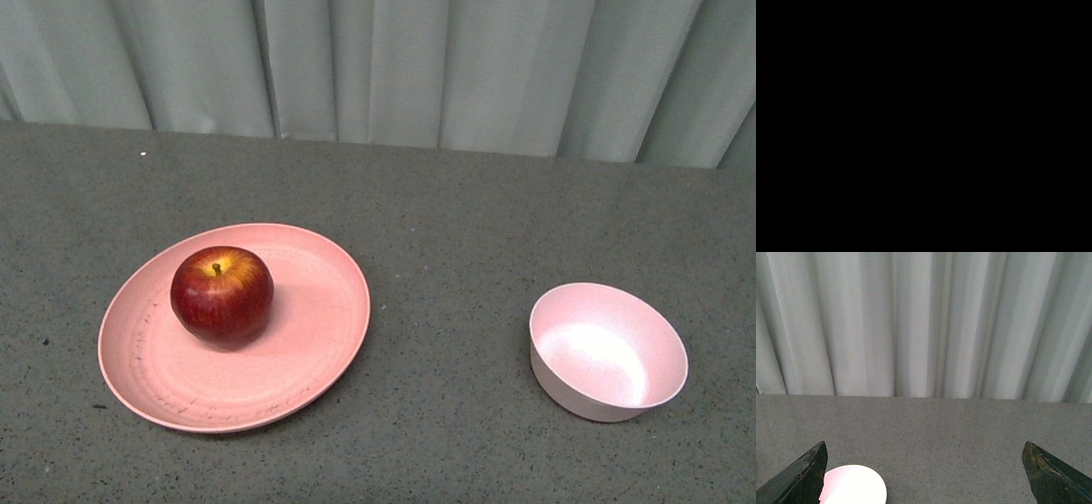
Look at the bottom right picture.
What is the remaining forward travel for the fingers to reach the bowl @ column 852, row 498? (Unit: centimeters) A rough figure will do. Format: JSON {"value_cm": 18}
